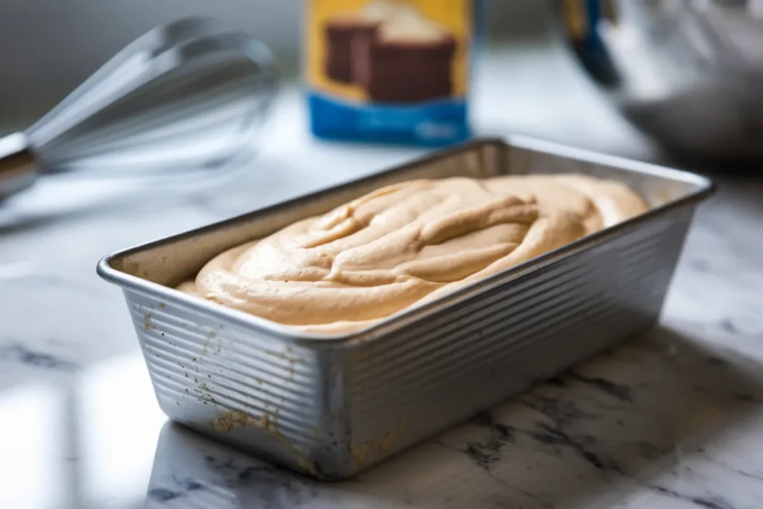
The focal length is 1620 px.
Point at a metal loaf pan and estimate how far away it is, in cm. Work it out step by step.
Pixel: (404, 348)
Edges: (153, 380), (679, 252)
Size in the image = √((679 - 153)² + (380 - 252)²) = 541 px
True size ≈ 21.5 cm
Depth = focal length · true size / size in the image = 1620 · 21.5 / 541 = 64.4 cm
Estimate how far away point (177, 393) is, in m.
0.65
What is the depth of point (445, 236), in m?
0.69
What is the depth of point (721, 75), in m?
0.89
